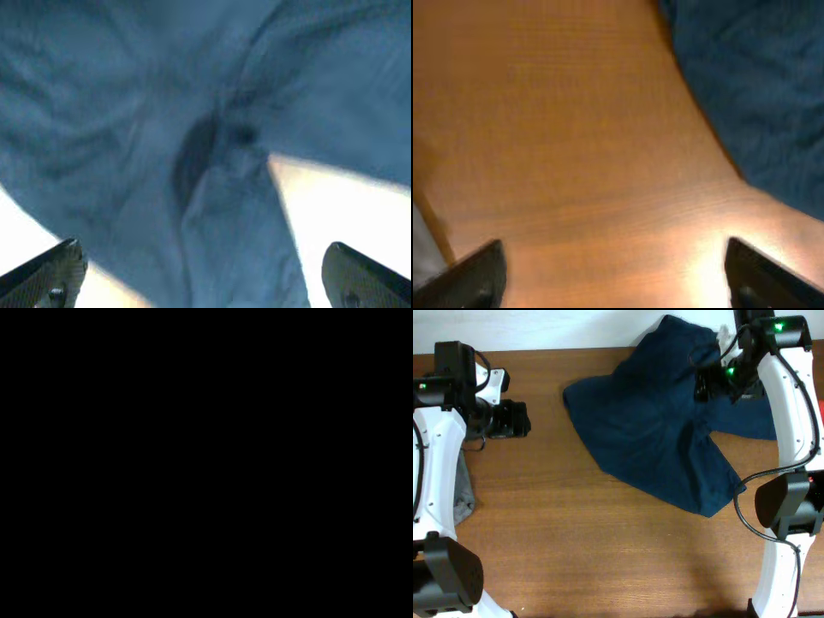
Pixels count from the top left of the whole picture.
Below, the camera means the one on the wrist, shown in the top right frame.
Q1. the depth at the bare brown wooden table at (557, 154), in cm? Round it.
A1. approximately 28 centimeters

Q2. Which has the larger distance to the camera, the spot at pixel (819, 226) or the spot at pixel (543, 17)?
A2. the spot at pixel (819, 226)

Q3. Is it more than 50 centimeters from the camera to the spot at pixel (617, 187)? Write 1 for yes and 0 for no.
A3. 0

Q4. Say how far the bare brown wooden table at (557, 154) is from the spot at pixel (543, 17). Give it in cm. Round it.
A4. approximately 13 centimeters

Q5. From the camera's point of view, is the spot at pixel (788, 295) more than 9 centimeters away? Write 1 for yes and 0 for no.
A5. 0

